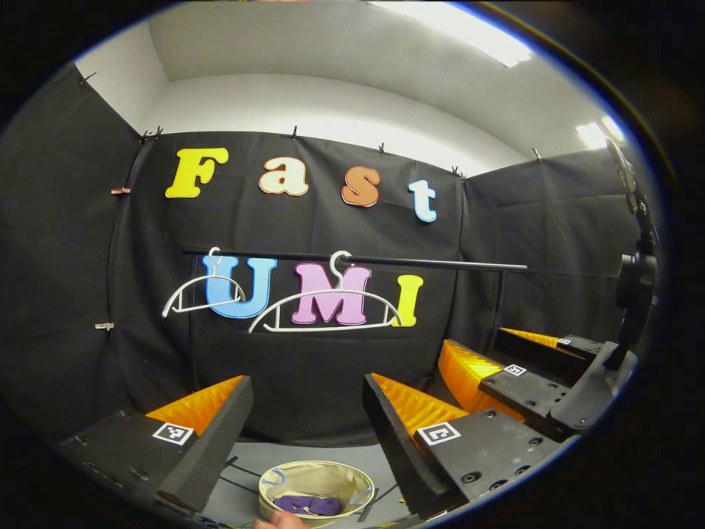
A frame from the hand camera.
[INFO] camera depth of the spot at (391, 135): 1.30m
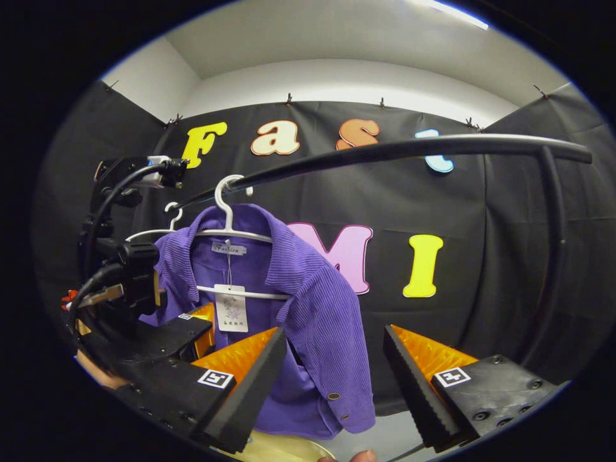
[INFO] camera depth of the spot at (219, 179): 0.86m
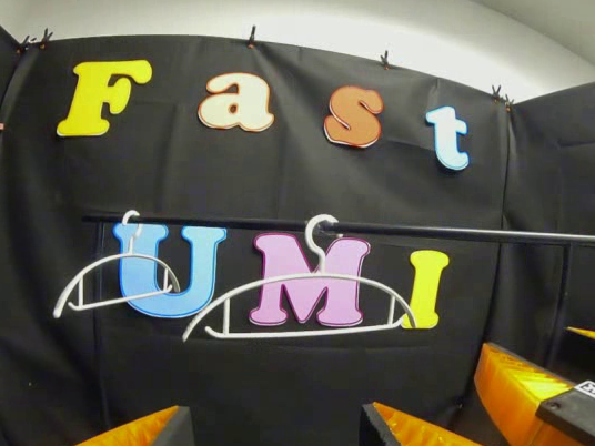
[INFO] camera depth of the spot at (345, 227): 0.51m
